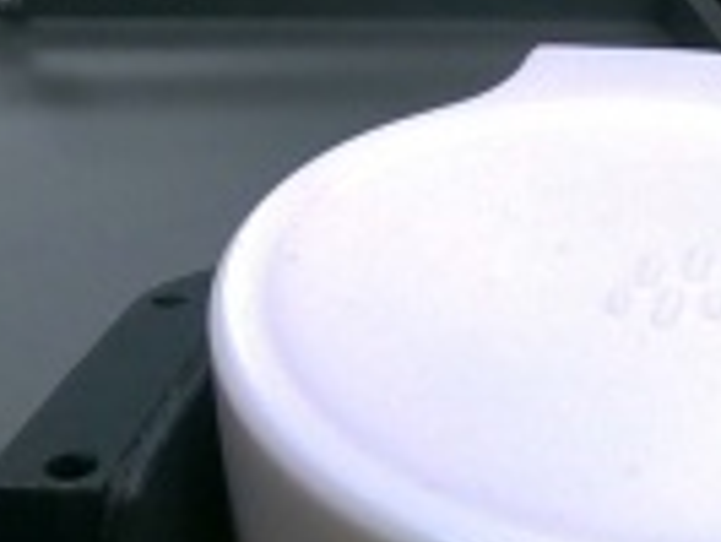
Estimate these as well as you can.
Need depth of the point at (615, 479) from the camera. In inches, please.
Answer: 2.4 in
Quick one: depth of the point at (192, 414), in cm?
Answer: 8.1 cm
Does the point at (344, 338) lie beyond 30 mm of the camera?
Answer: yes
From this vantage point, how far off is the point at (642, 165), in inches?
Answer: 3.4 in
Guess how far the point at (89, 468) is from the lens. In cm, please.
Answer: 7.5 cm
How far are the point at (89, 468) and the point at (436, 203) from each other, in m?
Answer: 0.029 m
